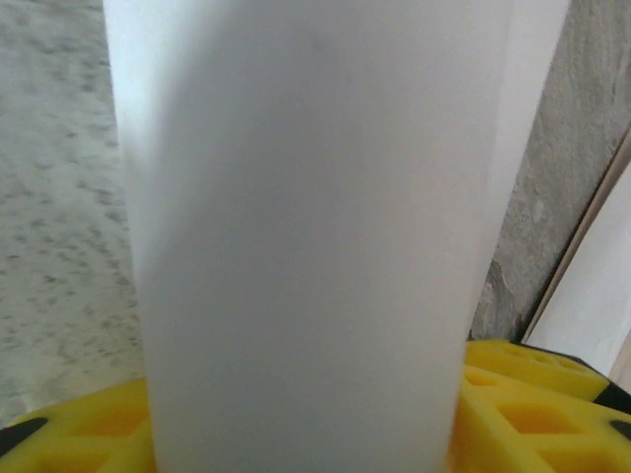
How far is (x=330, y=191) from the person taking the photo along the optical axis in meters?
0.048

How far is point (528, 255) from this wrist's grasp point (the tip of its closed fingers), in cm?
14.1

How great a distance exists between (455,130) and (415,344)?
3.0 cm

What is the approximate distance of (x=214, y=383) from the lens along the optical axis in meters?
0.052

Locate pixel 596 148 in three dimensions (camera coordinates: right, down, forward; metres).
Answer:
(0.149, -0.048, 0.206)

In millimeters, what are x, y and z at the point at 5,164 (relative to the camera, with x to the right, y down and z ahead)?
(-50, -12, 61)

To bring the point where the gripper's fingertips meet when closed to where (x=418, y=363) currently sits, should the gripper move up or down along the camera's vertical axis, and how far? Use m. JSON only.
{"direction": "up", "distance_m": 0.017}

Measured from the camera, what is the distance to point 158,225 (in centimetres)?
5.2

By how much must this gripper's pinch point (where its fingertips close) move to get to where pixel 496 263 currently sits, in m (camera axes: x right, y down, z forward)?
(0.076, -0.023, 0.077)

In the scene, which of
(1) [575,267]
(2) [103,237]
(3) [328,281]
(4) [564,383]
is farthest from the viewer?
(1) [575,267]

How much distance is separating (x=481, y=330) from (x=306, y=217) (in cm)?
15.9

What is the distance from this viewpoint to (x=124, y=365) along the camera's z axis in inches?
3.22

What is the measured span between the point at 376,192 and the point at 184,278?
0.090 ft

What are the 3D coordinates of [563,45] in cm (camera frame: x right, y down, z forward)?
(9.9, -7.8, 15.6)

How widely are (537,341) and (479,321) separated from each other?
0.077 meters

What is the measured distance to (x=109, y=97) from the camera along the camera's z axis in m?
0.067

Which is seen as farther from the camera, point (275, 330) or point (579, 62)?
point (579, 62)

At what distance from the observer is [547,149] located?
17.1 centimetres

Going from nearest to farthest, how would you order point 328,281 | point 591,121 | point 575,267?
1. point 328,281
2. point 591,121
3. point 575,267

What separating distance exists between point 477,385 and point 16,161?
3.61 inches

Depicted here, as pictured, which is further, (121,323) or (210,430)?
(121,323)

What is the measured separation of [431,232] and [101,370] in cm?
7.2

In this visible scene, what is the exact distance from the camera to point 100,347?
0.255 ft

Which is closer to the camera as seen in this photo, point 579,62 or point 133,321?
point 133,321

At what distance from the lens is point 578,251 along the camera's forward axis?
22.8 cm

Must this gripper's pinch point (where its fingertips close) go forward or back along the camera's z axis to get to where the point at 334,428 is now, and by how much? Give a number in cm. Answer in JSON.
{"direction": "back", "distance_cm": 4.0}

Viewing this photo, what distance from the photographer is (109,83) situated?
6.7cm
